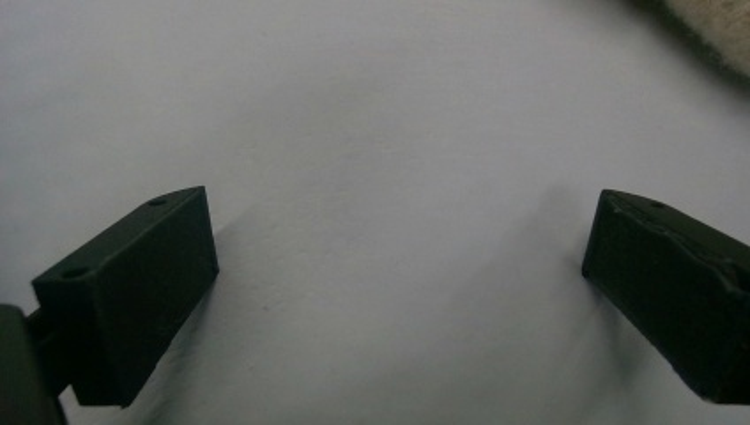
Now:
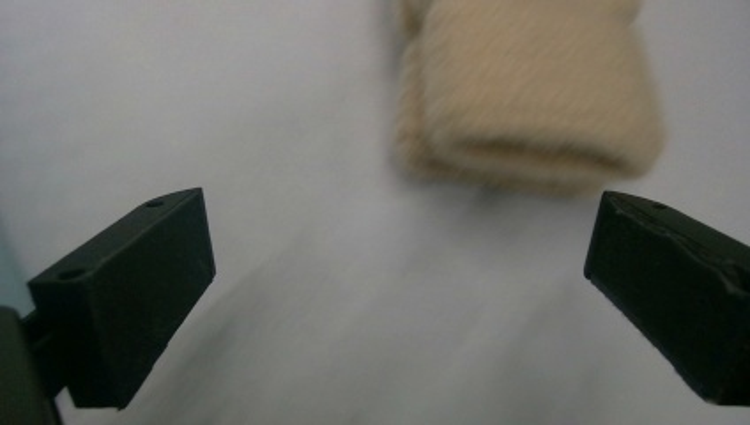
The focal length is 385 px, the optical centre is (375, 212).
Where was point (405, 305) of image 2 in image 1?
[427, 282]
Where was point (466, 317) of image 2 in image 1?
[503, 298]
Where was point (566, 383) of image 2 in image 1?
[634, 383]
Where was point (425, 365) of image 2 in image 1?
[452, 357]
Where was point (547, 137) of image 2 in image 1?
moved
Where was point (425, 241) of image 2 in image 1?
[452, 205]
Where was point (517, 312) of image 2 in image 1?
[568, 292]
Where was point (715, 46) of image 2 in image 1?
out of view
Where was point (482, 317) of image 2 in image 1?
[523, 298]
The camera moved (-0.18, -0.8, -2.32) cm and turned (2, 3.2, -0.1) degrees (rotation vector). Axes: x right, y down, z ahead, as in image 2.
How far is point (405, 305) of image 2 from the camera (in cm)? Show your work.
In image 1: (427, 282)
Lens distortion: small
With the camera's turn undone = (427, 282) rotated by (-2, -3.2, 0.1) degrees = (405, 296)
Shift in y = 296 - 305 = -9 px, too small to triangulate
Estimated depth ≈ 12.0 cm
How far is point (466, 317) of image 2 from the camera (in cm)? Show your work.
In image 1: (503, 298)
Lens distortion: small
With the camera's turn undone = (503, 298) rotated by (-2, -3.2, 0.1) degrees = (480, 311)
Shift in x = 480 - 466 = 14 px
Pixels from centre = 480 - 375 = 105 px
Depth = (focal length · move right - pixels from centre · move ahead) / shift = (385 · (-0.18) - 105 · (-2.32)) / 14 = (-69.3 - (-243.6)) / 14 = 174.3 / 14 = 12.5 cm
